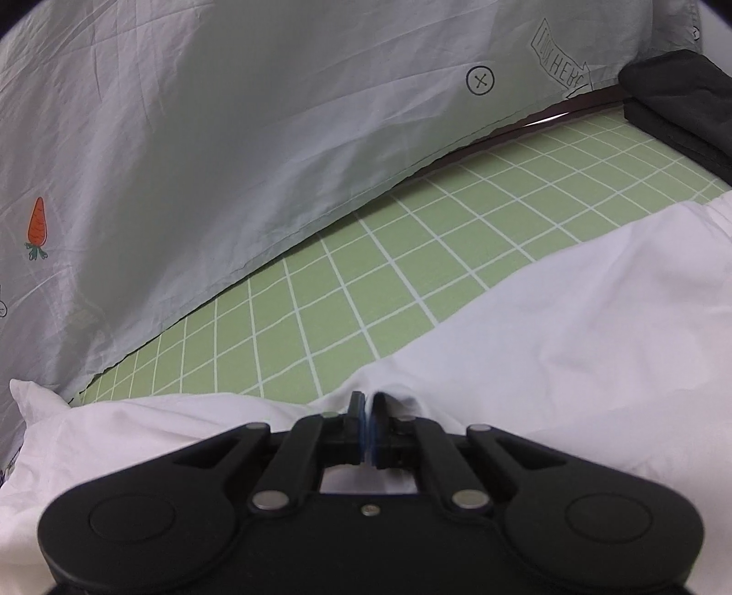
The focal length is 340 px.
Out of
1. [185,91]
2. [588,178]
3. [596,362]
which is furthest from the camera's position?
[588,178]

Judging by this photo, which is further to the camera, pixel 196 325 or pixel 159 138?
pixel 196 325

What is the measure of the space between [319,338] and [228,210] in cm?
14.9

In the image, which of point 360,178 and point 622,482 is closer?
point 622,482

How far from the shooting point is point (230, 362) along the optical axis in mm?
234

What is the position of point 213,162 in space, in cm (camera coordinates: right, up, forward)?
(-13.1, 12.8, 23.8)

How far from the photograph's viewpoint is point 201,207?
10.18 inches

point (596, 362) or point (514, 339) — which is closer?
point (596, 362)

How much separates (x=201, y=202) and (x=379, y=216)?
15.6cm

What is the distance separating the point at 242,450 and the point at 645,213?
282 mm

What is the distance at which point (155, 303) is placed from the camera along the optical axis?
0.295 metres

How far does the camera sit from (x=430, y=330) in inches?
6.86

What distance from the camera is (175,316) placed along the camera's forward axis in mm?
297

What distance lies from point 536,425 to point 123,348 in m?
0.386

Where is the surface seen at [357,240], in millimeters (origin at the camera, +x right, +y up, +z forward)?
(-14, 65, 274)

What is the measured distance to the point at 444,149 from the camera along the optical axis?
26.9 cm

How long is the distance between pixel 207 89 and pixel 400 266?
20.4 cm

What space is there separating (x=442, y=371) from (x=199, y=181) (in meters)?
0.244

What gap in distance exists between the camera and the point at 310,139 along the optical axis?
0.801ft

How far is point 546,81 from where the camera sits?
244 millimetres

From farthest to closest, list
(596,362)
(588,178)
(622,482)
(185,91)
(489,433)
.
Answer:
1. (588,178)
2. (185,91)
3. (596,362)
4. (489,433)
5. (622,482)

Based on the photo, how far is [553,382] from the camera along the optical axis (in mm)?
125

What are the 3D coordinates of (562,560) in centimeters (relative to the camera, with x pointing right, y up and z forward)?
(2.9, -3.7, 3.7)
